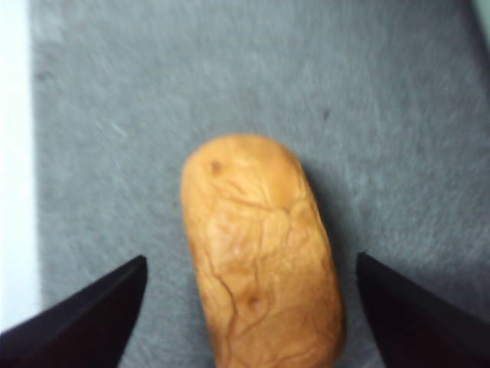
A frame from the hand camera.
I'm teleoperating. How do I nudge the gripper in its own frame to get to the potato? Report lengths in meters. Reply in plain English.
In the tool frame, the potato is offset from the fingertips by 0.002 m right, 0.014 m up and 0.013 m back.
